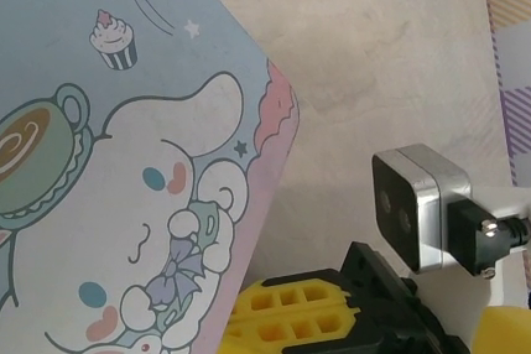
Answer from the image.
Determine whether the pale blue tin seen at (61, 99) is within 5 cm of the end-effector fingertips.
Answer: no
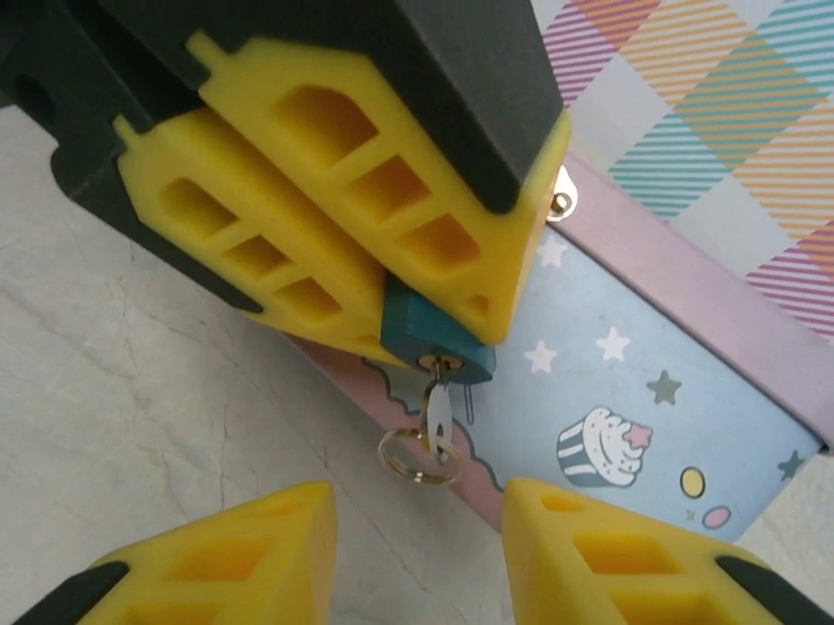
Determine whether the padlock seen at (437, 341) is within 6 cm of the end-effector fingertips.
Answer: yes
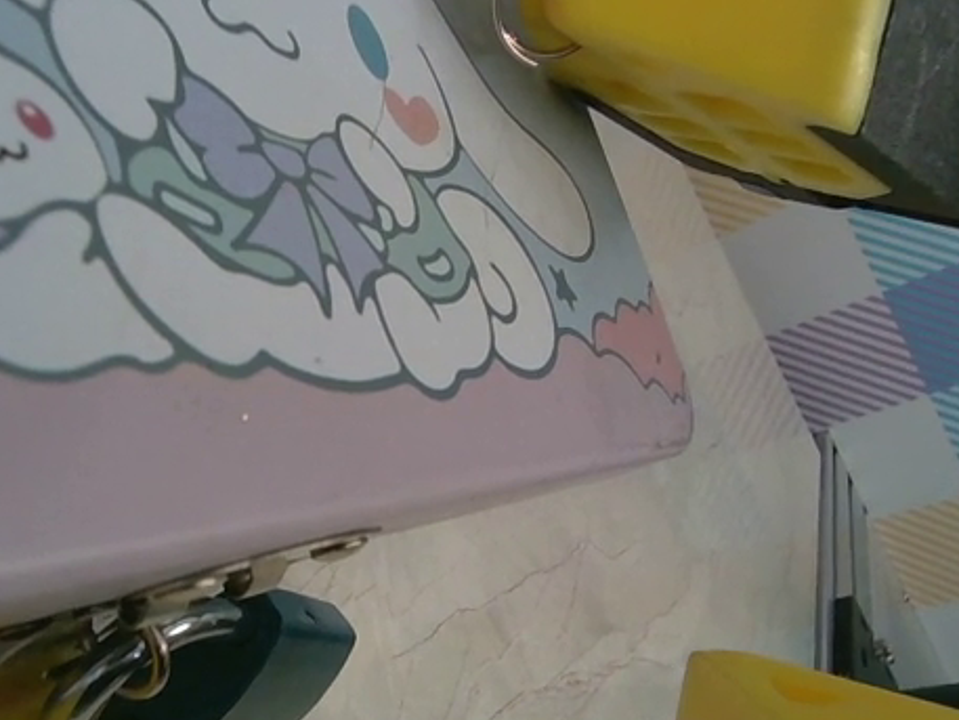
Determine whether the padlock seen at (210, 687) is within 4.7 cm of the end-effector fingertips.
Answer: yes
